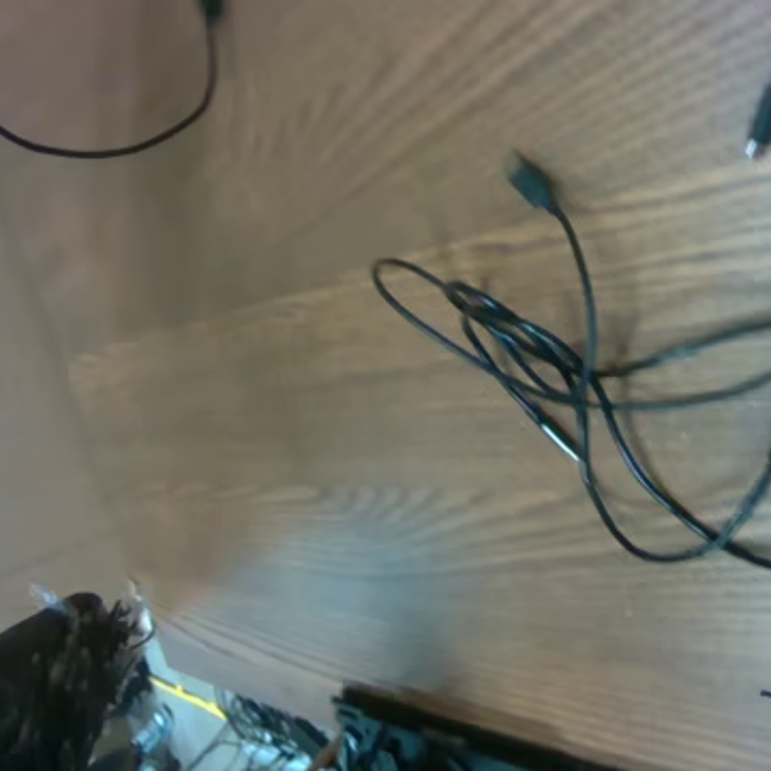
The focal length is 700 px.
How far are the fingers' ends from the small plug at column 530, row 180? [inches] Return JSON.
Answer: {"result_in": 12.5}
